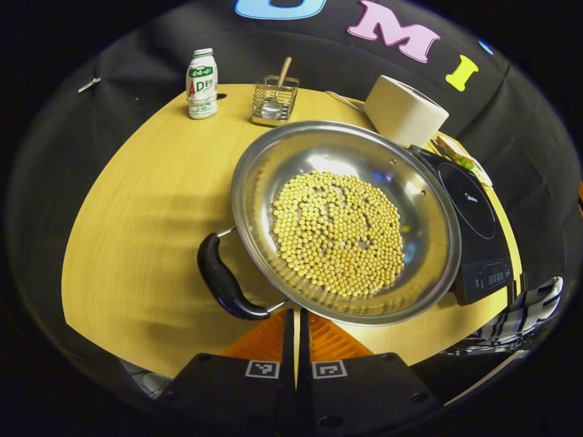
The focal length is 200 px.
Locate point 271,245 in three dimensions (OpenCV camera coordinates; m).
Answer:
(-0.020, 0.031, 0.194)

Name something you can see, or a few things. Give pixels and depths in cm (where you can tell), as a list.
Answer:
- checked sleeve (522,312)
- wooden table (152,200): 21.3 cm
- spoon (274,100): 29.8 cm
- small bottle (201,85)
- wide steel pot (333,145): 24.9 cm
- black induction cooktop (473,212)

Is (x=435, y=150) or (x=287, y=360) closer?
(x=287, y=360)

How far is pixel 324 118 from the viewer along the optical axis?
39.5 cm

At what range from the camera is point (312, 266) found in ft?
0.632

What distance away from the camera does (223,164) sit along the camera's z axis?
0.267 meters

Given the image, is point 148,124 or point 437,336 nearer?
point 437,336

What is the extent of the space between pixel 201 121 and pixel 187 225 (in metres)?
0.271

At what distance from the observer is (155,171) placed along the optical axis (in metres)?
0.239

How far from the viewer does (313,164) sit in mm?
254

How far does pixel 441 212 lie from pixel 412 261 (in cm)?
9.4

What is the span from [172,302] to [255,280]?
0.313ft

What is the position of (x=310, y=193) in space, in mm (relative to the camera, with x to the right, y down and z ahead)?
(24, -36, 238)

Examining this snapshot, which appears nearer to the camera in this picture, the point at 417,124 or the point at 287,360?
the point at 287,360

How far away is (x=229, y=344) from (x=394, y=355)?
0.502ft

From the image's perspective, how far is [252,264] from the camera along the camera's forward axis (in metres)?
0.196

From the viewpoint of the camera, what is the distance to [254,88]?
0.455m

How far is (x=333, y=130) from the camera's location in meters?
0.232
